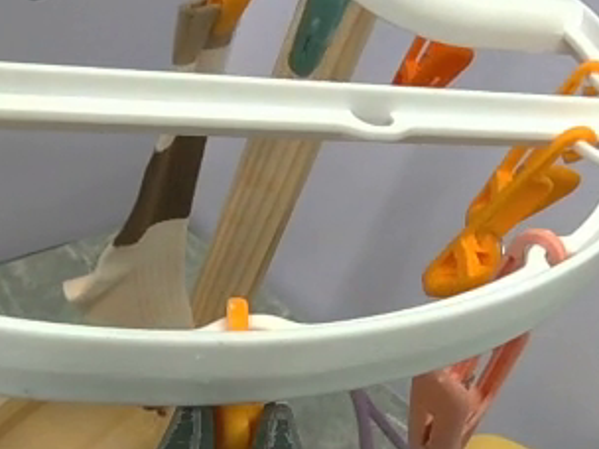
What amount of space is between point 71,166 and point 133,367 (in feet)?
2.45

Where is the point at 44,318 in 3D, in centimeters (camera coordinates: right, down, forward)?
(-25.7, 9.4, 76.5)

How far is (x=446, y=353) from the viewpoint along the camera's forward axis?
15.4 cm

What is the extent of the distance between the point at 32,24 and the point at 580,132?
22.81 inches

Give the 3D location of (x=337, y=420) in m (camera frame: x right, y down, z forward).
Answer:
(0.041, 0.207, 0.800)

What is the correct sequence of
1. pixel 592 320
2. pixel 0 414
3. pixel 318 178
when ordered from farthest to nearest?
pixel 318 178
pixel 592 320
pixel 0 414

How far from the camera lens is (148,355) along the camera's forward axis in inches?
4.80

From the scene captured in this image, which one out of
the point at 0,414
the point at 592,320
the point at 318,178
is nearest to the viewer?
the point at 0,414

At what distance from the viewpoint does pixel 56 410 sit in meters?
0.66

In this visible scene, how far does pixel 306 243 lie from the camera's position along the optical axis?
0.95 m

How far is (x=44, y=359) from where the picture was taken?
0.391 ft

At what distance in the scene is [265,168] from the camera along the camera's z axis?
1.804 ft

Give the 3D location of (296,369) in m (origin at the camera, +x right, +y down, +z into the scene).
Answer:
(-0.001, 0.025, 0.133)

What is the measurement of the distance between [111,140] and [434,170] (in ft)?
1.15

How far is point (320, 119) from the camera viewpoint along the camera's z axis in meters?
0.20

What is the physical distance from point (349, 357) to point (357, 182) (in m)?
0.76

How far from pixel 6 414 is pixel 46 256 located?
263 mm

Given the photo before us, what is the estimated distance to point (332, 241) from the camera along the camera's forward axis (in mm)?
931

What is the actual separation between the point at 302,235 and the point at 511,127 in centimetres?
73.4

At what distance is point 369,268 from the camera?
91.1 centimetres

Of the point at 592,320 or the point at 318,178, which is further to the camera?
the point at 318,178
